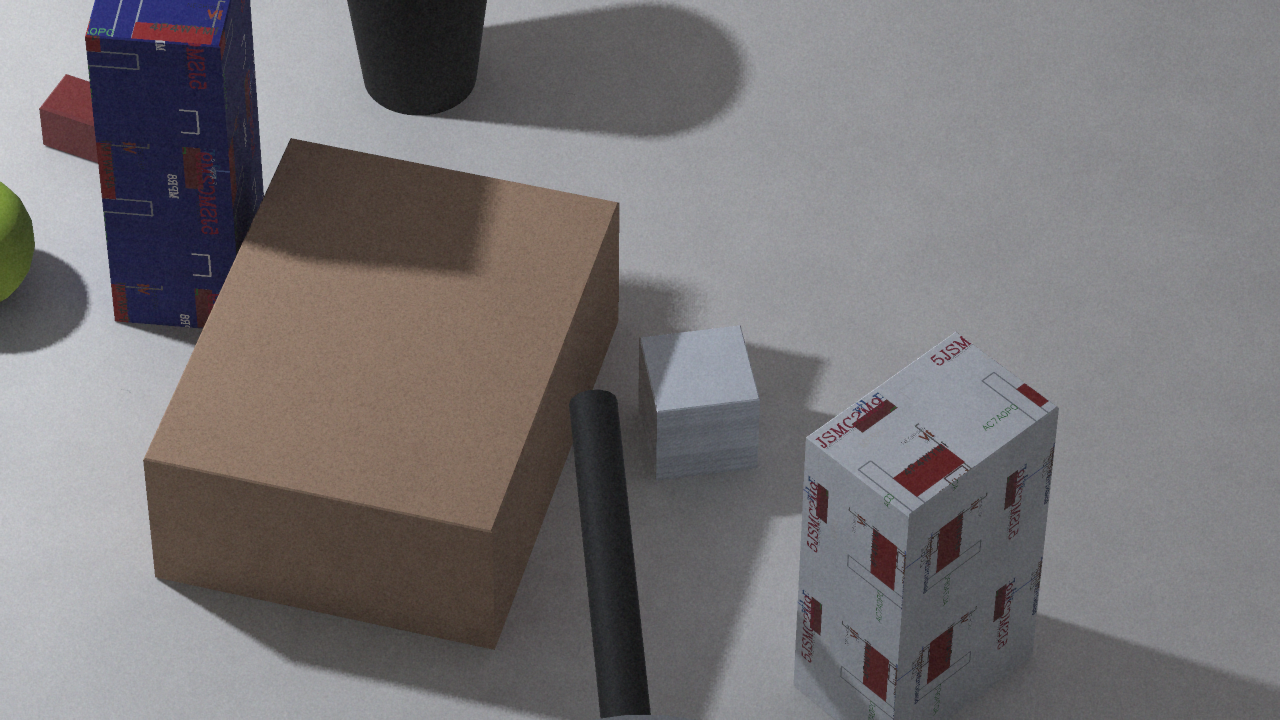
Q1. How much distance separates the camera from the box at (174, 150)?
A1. 2.24 meters

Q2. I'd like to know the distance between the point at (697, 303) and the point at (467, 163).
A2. 0.15 meters

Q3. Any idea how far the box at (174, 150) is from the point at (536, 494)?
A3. 0.24 meters

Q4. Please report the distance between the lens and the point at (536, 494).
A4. 2.22 meters

